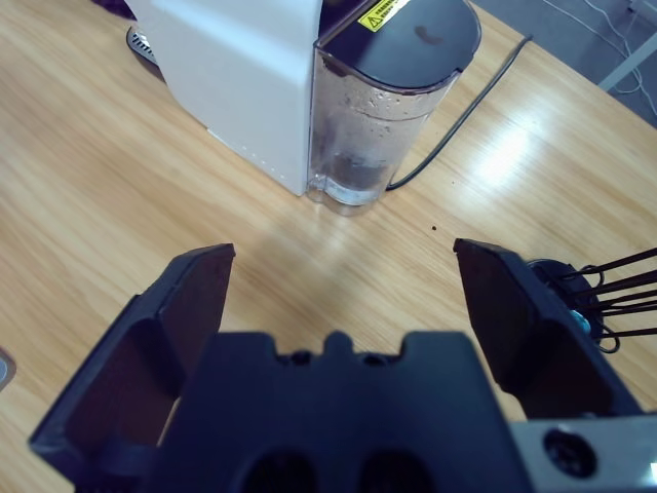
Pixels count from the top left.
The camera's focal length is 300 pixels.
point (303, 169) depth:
27.3 cm
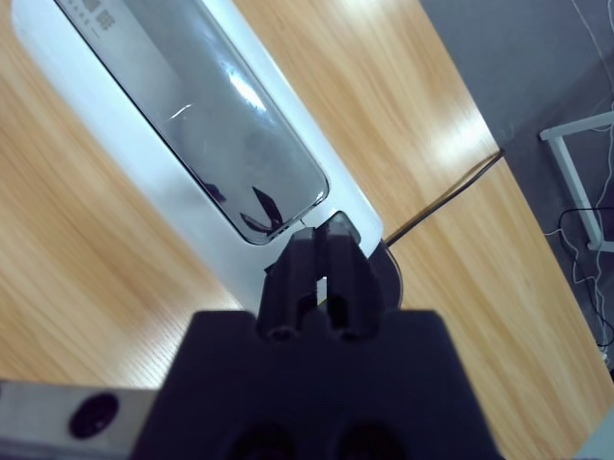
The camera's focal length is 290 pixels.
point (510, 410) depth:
45.8 cm
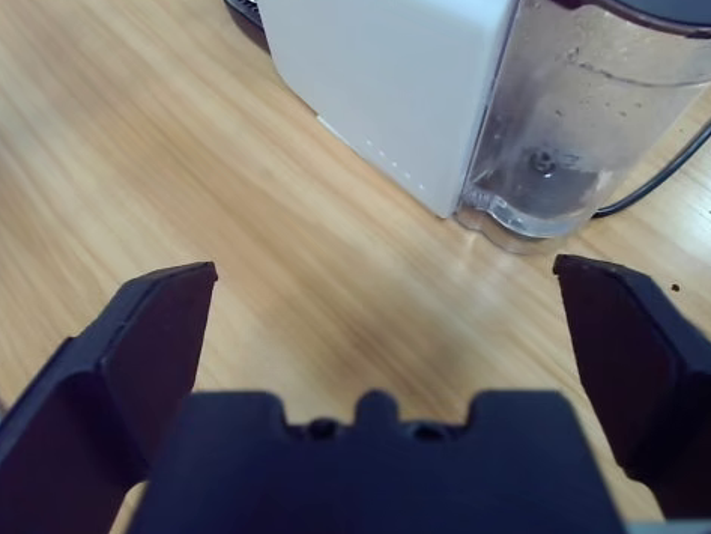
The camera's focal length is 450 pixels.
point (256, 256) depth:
29.3 cm
